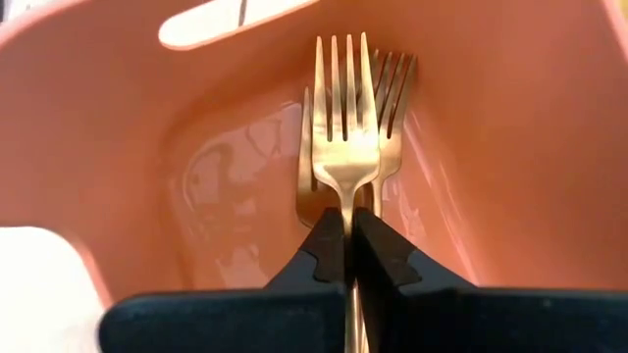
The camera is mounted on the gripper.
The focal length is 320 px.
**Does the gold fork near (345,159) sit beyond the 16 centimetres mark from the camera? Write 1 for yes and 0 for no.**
0

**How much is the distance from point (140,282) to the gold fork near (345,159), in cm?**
8.0 centimetres

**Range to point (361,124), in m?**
0.113 metres

